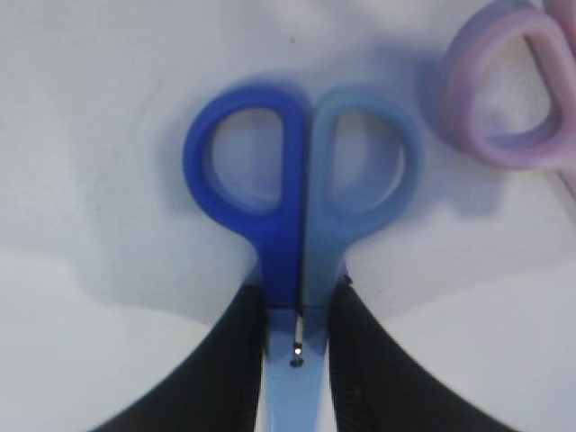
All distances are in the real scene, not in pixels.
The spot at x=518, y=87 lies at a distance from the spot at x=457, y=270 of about 5.0 cm.
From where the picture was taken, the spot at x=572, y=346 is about 13.6 cm away.
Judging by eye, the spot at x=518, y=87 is 10.0 cm from the camera.
